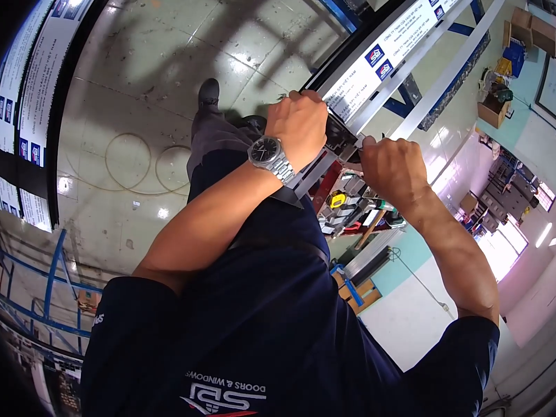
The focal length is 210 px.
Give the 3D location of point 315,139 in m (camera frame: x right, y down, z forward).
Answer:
(0.048, -0.088, 0.262)

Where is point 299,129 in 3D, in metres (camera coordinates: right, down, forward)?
(0.025, -0.097, 0.248)

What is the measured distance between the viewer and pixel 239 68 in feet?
2.952

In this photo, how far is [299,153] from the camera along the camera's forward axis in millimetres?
256

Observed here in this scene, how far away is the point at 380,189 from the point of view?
0.261 meters

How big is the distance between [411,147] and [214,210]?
267 millimetres

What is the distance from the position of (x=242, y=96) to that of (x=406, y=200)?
1048 mm

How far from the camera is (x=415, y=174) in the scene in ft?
0.753

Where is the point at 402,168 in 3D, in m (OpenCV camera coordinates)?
(0.158, -0.051, 0.234)

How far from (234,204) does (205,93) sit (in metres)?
0.929

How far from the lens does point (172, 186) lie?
123.7 centimetres

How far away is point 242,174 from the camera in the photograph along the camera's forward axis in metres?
0.250

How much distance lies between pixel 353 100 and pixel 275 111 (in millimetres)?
177

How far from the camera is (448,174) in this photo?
3433 millimetres

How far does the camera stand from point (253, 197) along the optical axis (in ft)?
0.829

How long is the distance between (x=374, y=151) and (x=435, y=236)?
0.140 m

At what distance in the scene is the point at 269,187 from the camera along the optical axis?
0.256 meters
